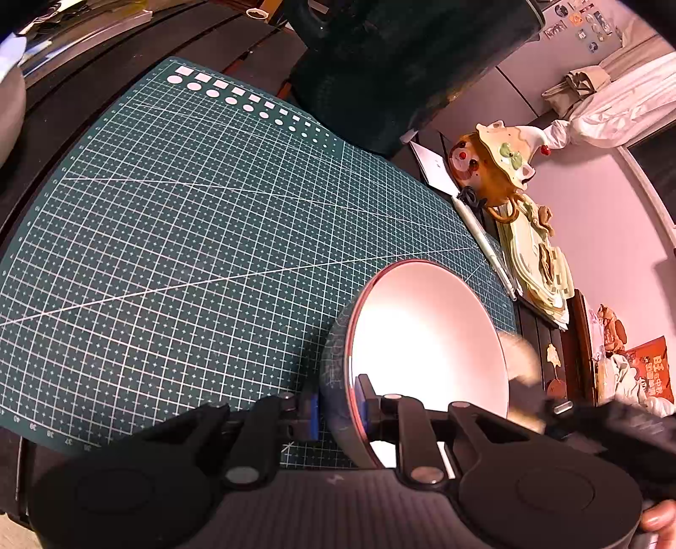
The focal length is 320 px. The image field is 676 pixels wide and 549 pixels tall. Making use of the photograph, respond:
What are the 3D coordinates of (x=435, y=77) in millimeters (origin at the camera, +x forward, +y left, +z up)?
(199, -84, 193)

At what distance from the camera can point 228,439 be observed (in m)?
0.083

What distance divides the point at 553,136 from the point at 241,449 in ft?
5.531

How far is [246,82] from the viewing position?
0.218 m

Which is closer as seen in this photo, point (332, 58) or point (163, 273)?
point (163, 273)

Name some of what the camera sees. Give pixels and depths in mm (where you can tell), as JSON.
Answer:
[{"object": "bowl", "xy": [427, 338], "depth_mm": 169}, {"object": "cutting mat", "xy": [190, 237], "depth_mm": 152}, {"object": "bench", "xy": [127, 55]}]

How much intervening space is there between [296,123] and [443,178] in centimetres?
19.6

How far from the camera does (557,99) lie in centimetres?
100.9

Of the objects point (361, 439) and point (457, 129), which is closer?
point (361, 439)

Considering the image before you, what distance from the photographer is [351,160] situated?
25.0 centimetres

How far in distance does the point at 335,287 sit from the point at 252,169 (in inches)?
3.81

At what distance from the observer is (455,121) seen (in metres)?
1.391

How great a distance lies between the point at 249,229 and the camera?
0.571 ft

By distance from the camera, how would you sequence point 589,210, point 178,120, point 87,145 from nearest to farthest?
point 87,145 → point 178,120 → point 589,210

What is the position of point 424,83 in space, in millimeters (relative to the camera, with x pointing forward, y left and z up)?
(206, -76, 190)

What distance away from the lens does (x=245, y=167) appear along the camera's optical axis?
0.186 metres

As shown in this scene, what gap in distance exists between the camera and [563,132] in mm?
1005

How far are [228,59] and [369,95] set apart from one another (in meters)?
0.144
